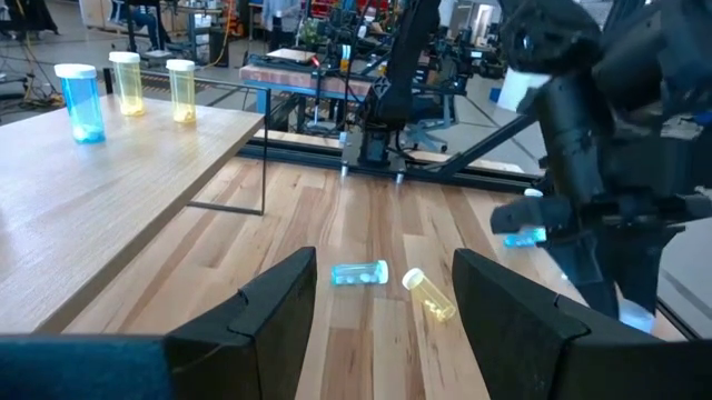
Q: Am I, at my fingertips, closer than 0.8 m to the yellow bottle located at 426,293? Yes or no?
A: yes
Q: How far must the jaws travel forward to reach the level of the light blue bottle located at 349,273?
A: 0.264 m
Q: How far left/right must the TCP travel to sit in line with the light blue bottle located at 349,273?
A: left by 0.021 m
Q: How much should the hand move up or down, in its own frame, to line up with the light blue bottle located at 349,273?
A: down by 0.162 m
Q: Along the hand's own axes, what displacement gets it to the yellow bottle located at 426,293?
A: right by 0.068 m, down by 0.186 m, forward by 0.260 m
